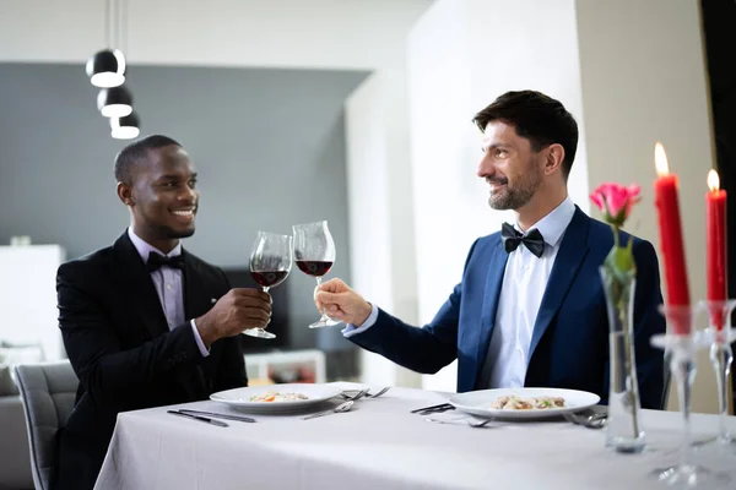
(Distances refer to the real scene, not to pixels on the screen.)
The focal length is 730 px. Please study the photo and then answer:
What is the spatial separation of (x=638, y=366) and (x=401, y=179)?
4820 millimetres

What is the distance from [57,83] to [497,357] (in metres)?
7.56

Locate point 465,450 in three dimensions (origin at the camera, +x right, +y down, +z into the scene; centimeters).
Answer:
(14, 29, 104)

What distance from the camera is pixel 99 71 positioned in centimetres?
432

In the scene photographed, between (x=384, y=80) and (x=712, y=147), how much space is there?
3971 mm

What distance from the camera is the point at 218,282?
2.44m

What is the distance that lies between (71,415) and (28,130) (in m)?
6.92

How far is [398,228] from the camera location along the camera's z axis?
21.0ft

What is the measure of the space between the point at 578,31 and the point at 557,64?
6.9 inches

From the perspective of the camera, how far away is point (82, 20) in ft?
19.3

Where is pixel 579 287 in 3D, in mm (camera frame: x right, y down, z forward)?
(513, 103, 1762)

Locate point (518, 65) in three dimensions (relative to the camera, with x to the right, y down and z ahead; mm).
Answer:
(701, -838, 3391)

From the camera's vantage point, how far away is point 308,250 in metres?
1.73

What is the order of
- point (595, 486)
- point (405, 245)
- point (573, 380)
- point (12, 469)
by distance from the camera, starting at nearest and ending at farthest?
point (595, 486)
point (573, 380)
point (12, 469)
point (405, 245)

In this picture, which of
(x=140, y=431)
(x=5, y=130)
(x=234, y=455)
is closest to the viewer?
(x=234, y=455)

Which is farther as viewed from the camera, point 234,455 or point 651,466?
point 234,455

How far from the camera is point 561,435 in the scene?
1106 millimetres

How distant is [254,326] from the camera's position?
1.81 metres

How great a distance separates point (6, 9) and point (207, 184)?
3189mm

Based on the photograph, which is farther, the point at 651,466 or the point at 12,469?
the point at 12,469

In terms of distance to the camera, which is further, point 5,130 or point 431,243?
point 5,130

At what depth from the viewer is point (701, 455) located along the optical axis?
95 cm

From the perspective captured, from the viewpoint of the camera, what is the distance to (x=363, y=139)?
7.42 meters
